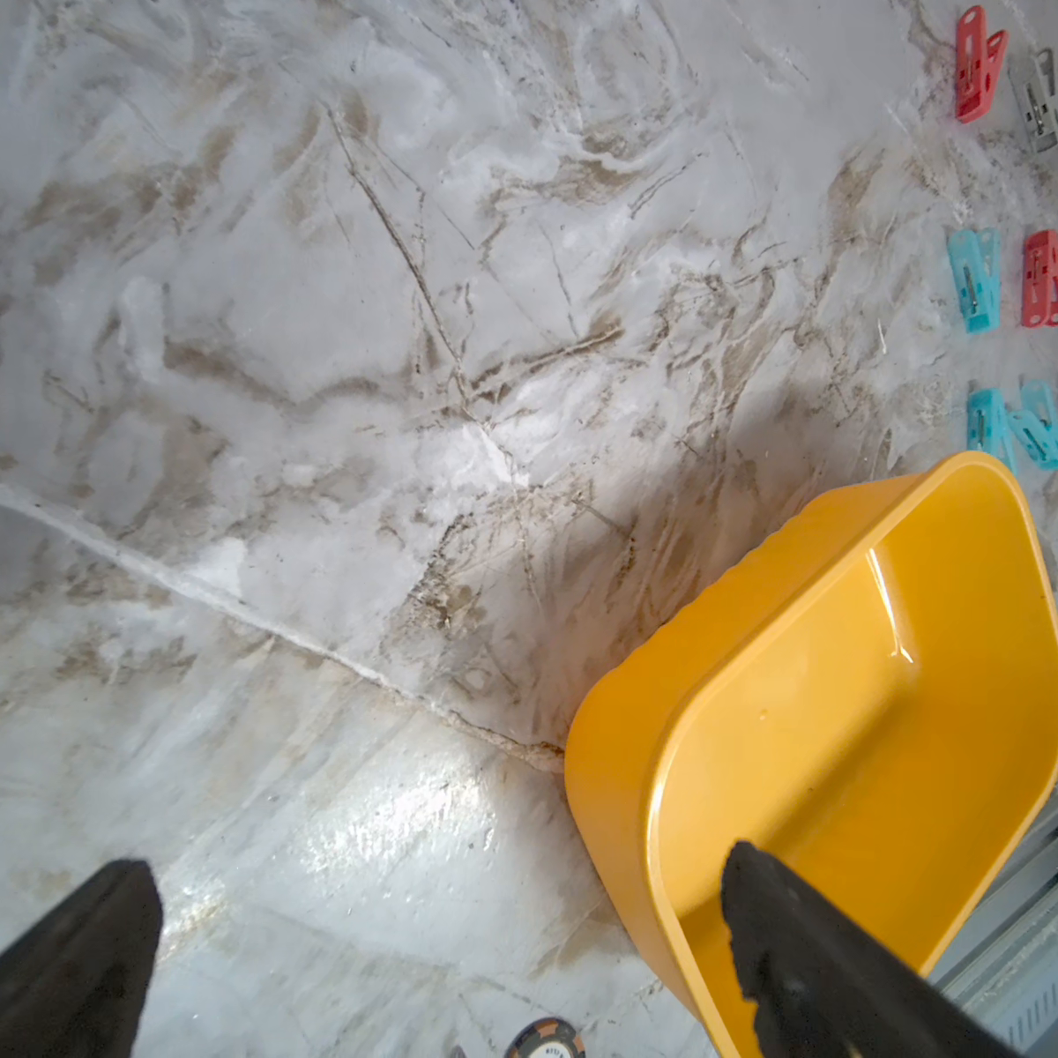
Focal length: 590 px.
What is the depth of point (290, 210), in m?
0.199
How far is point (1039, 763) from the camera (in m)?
0.282
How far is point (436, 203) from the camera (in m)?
0.220
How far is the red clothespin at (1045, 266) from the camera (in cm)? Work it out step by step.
Actual size ≈ 5.7 cm
Edge pixels: (1045, 231), (1045, 325)
Size in pixels = 325 − 231 = 94 px
Distance = focal length × actual size ÷ size in pixels = 590 × 5.7 ÷ 94 = 35.8 cm
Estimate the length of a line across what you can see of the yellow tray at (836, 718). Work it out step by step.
Actual size ≈ 18.3 cm
Edge pixels: (715, 582), (978, 898)
Size in pixels = √((978 − 715)² + (898 − 582)²) = 411 px
